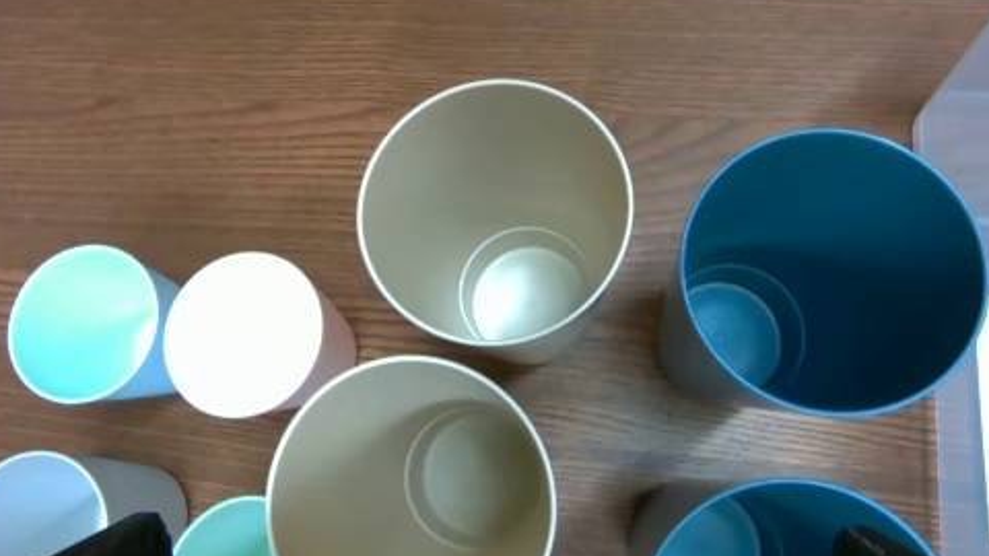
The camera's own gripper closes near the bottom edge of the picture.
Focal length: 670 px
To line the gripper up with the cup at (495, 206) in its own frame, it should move 0.5 centimeters left and 2.6 centimeters down.
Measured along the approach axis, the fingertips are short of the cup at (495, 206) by 24.4 centimeters.
